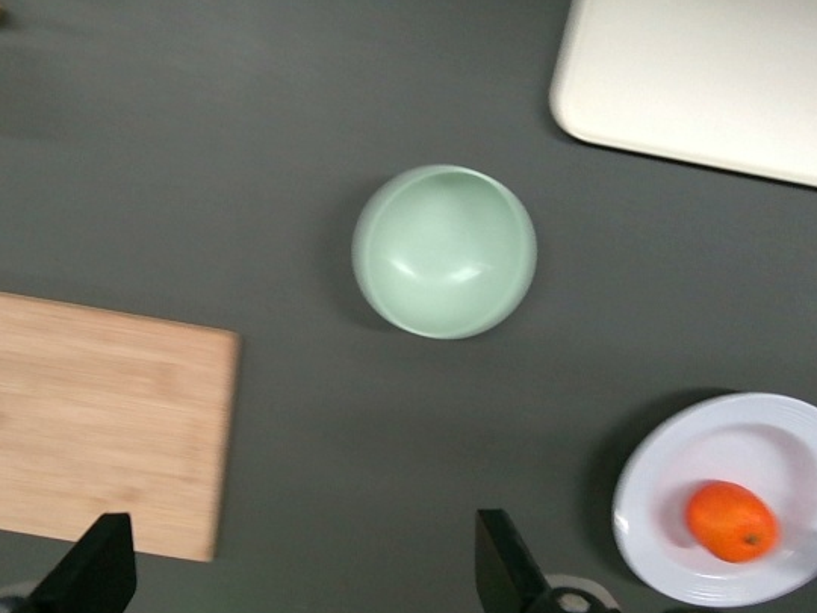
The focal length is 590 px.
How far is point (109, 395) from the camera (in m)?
0.538
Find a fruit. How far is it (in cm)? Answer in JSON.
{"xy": [726, 518], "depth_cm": 52.0}
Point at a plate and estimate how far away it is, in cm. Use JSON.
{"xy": [751, 441], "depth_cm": 53.8}
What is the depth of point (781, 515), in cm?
55.5
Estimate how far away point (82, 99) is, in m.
0.487
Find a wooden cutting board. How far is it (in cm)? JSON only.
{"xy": [27, 415], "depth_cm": 54.6}
